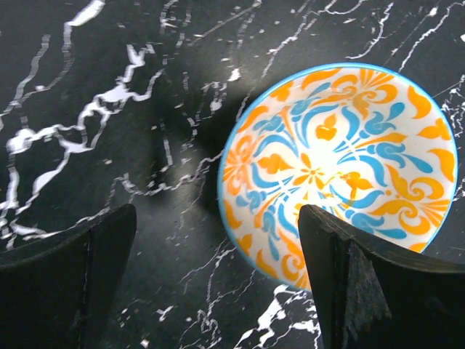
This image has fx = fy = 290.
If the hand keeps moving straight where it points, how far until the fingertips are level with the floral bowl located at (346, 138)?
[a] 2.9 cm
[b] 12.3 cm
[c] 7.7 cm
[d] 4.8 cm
[d] 4.8 cm
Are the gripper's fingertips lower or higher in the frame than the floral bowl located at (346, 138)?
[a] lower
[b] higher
[a] lower
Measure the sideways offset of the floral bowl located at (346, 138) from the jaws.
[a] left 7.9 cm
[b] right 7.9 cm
[b] right 7.9 cm
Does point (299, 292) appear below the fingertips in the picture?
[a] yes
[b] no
[a] yes
